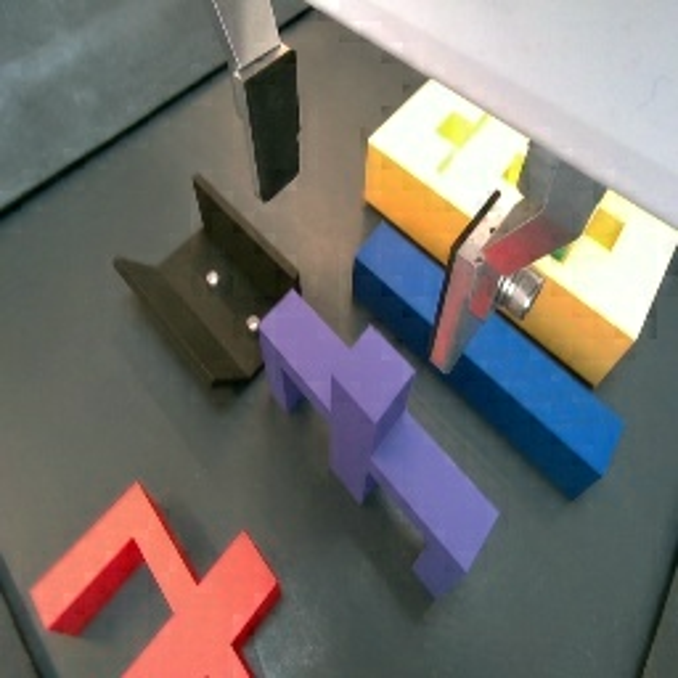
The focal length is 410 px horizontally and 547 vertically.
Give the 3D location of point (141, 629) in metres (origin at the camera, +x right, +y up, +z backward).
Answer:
(-0.113, -0.130, -0.244)

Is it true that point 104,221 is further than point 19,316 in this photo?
Yes

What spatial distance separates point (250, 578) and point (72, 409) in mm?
175

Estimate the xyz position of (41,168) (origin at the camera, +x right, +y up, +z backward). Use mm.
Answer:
(-281, 124, -396)

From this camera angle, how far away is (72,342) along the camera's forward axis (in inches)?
12.86

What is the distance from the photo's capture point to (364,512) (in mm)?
275

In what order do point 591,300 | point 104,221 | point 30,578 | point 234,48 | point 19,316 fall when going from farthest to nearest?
point 104,221 → point 19,316 → point 591,300 → point 30,578 → point 234,48

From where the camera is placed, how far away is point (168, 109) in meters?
0.45

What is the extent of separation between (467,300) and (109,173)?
409 millimetres

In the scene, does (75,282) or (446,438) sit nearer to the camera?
(446,438)

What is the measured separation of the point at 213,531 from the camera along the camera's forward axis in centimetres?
26.9

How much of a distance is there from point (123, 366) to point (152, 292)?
0.05m

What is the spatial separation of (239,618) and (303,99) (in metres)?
0.40

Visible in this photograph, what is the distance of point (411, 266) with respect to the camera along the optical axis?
317 mm

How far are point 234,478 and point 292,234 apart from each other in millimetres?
175

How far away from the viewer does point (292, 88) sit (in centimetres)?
16.3

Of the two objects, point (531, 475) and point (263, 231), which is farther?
point (263, 231)

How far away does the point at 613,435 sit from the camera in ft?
0.86

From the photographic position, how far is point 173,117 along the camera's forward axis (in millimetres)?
447

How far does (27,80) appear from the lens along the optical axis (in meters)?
0.38

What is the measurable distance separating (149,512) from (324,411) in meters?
0.11

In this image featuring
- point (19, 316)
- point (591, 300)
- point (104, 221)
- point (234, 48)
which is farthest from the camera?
point (104, 221)

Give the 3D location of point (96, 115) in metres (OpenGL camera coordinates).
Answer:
(-0.240, 0.171, -0.418)
